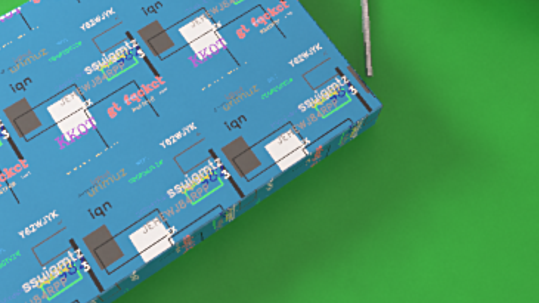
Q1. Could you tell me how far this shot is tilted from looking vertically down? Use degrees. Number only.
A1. 18

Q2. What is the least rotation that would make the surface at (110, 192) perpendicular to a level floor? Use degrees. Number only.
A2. 90

